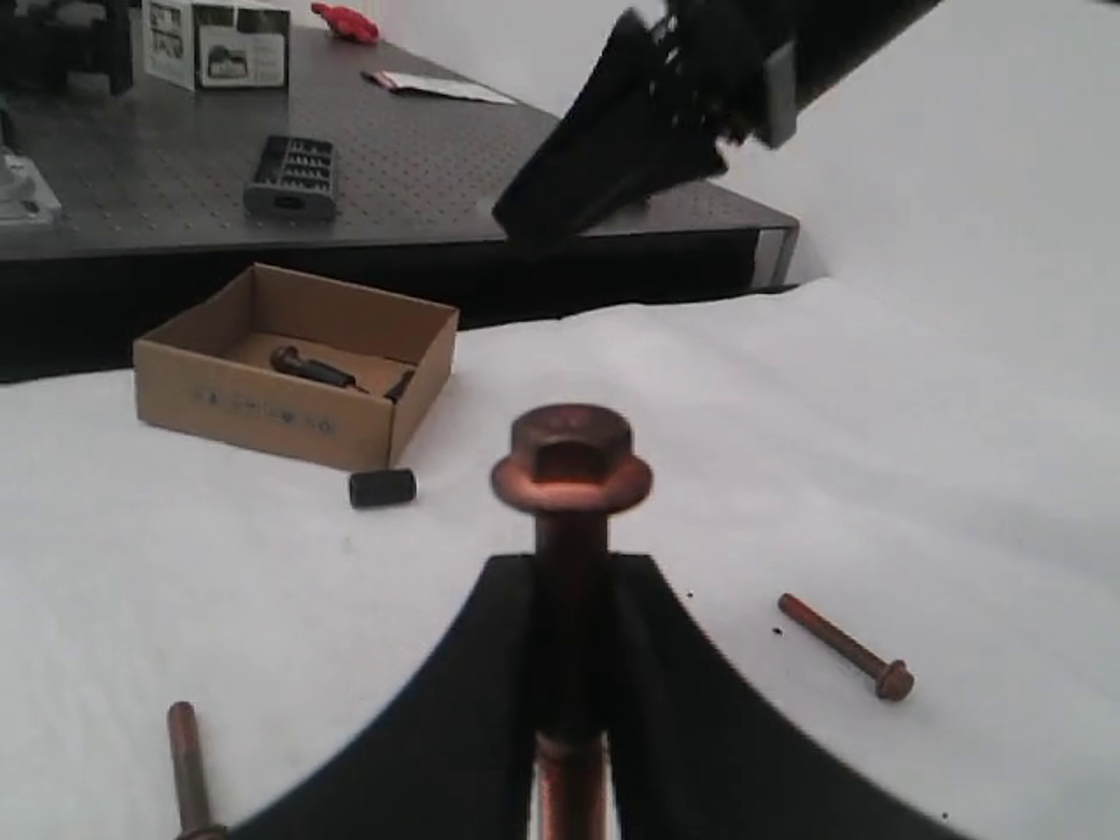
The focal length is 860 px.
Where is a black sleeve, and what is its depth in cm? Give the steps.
Position in the image: (382, 487)
Opposite edges: (348, 492), (417, 484)
Size in the image = sqrt((417 - 348)^2 + (492 - 484)^2) = 69 px
Physical size: about 3.6 cm
Depth = focal length * physical size / size in the image = 860 * 3.6 / 69 = 44.9 cm
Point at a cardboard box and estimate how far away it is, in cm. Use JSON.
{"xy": [263, 408], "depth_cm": 46.9}
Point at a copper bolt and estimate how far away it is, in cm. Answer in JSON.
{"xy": [571, 476], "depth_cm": 10.0}
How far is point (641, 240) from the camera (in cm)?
80.3
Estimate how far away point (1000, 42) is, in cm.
73.8
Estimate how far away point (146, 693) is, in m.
0.33
